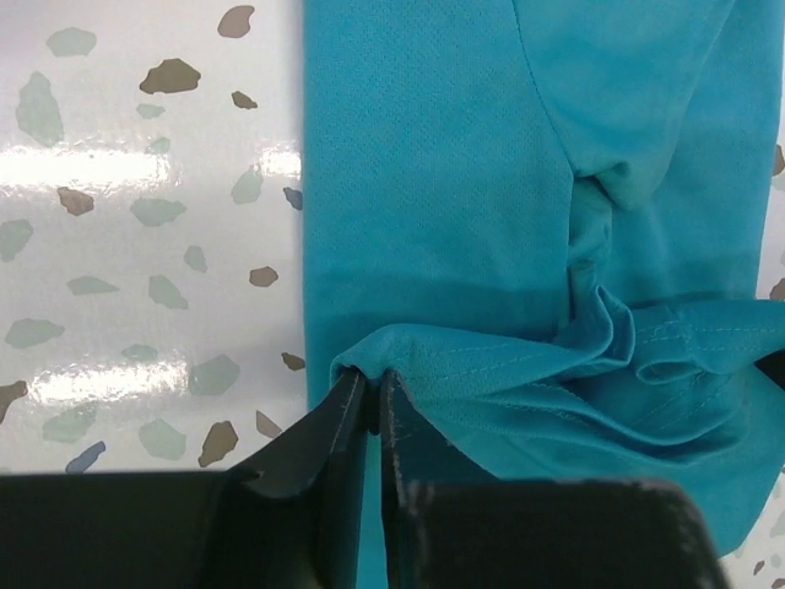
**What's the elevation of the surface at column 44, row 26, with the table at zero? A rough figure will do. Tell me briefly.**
It's 0 cm up.

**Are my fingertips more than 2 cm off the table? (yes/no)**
yes

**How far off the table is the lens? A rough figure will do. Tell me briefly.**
The camera is at 18 cm.

